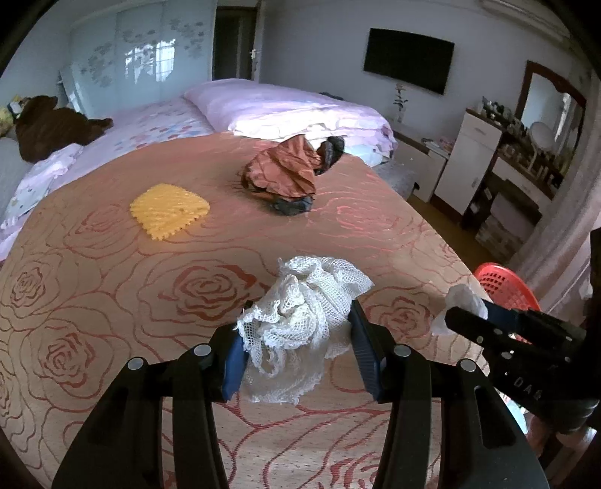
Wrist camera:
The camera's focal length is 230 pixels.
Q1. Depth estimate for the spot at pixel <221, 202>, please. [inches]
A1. ~9.4 in

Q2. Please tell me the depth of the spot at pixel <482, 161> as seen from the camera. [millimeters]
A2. ~1054 mm

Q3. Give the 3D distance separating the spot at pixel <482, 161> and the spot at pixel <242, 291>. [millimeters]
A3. ~1609 mm

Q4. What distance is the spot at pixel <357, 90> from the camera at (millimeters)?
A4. ~2016 mm

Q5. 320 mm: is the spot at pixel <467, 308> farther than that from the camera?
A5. no

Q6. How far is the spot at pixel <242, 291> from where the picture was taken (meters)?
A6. ~0.166 m

